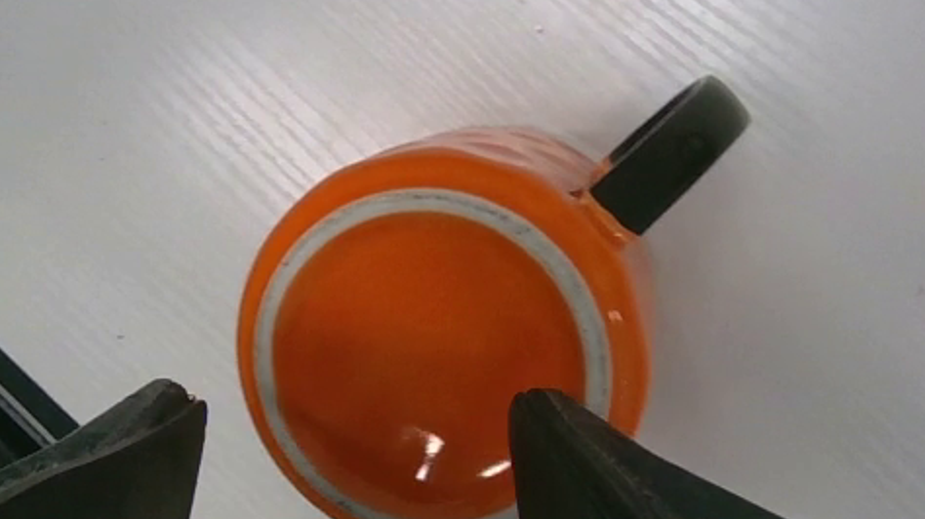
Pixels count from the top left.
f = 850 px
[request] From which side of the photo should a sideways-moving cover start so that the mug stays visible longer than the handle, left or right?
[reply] Right.
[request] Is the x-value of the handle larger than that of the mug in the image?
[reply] Yes.
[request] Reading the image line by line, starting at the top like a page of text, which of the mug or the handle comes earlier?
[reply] The handle.
